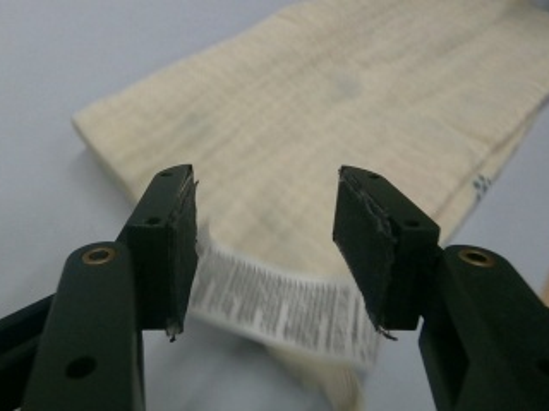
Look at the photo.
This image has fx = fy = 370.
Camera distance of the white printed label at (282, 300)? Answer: approximately 12.2 cm
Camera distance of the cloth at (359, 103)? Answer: approximately 21.0 cm
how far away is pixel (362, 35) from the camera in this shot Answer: approximately 24.3 cm
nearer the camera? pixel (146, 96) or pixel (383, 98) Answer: pixel (146, 96)
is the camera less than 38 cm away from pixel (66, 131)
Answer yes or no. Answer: yes
